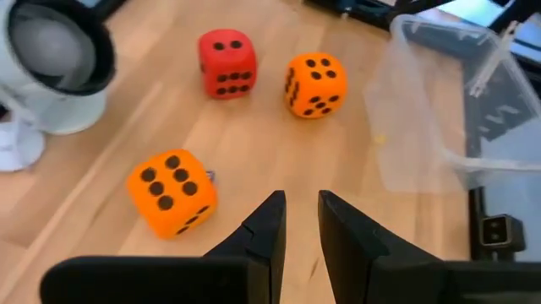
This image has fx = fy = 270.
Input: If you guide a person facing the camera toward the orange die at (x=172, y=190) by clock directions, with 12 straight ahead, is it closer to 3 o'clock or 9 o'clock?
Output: 3 o'clock
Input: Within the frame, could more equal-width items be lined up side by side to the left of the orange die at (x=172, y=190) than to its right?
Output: No
